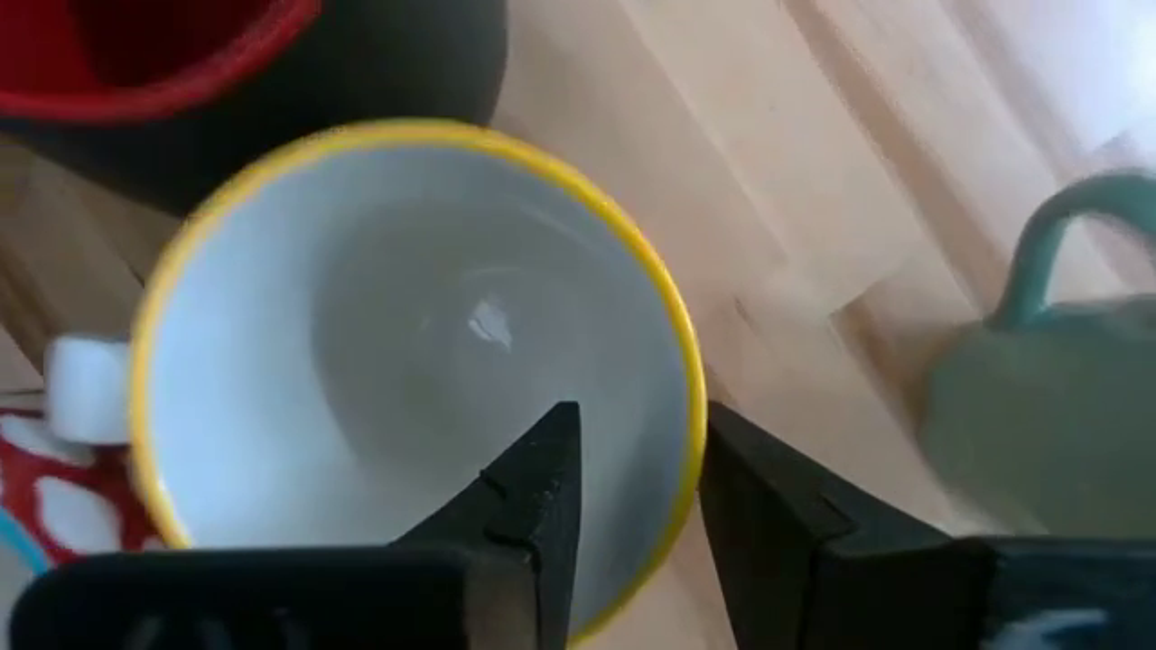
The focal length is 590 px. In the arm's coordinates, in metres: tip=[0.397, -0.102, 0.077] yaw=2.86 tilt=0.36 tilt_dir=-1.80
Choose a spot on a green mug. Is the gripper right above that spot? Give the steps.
Green mug: pixel (1046, 378)
Where the gripper would land: (627, 381)
Gap right in the picture ≈ 0.098 m
Gap up in the picture ≈ 0.007 m
Picture right, in the arm's axes = (cos(yaw), sin(yaw)) = (cos(2.86), sin(2.86)) = (-0.961, 0.278)
Picture up, in the arm's axes = (-sin(yaw), cos(yaw)) = (-0.278, -0.961)
Move = gap right × picture right + gap up × picture up = 0.098 × (-0.961, 0.278) + 0.007 × (-0.278, -0.961) = (-0.096, 0.021) m
Goal = tip + move = (0.397, -0.102) + (-0.096, 0.021) = (0.301, -0.081) m
Distance to move = √((-0.096)² + 0.021²) = 0.098 m
Lined up (within 0.02 m)? 0.098 ≥ 0.02, so no
